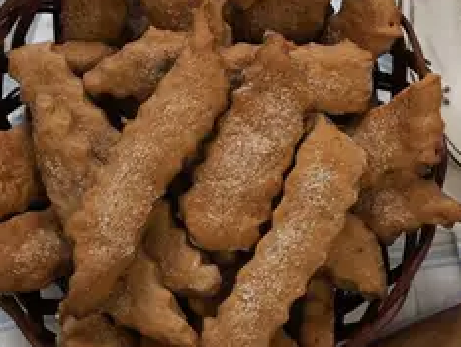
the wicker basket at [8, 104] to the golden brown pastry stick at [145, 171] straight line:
107mm
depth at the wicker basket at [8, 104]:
897mm
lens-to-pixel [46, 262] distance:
838mm
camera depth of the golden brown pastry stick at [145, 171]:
818mm
